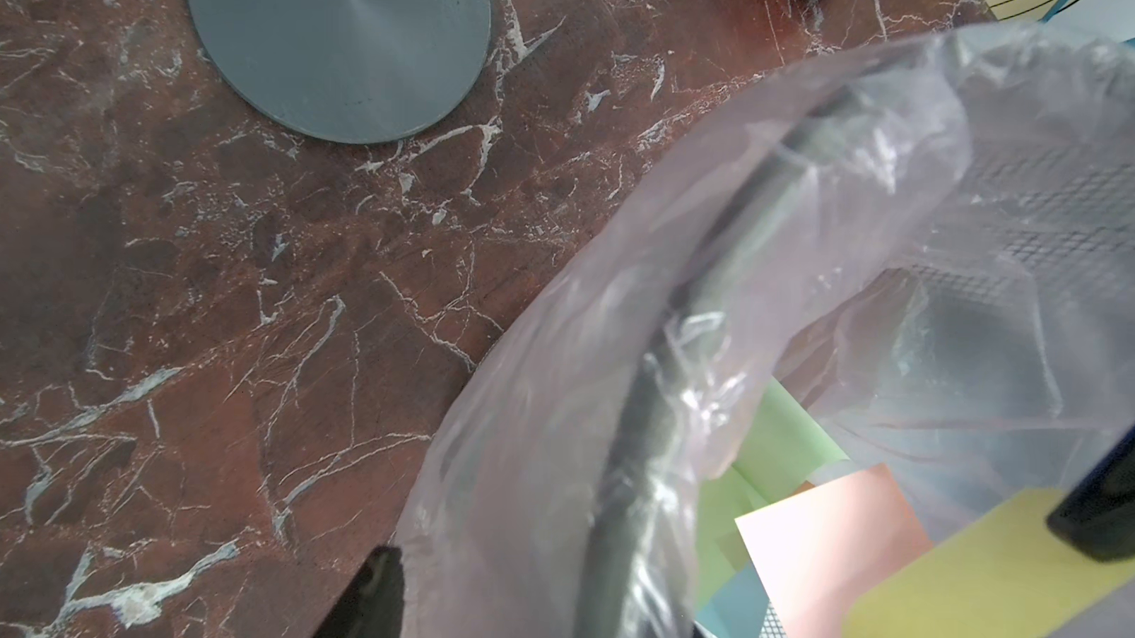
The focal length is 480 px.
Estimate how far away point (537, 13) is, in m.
0.37
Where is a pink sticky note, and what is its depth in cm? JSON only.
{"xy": [837, 537], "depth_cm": 20.4}
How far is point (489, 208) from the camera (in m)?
0.35
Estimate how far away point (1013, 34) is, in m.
0.09
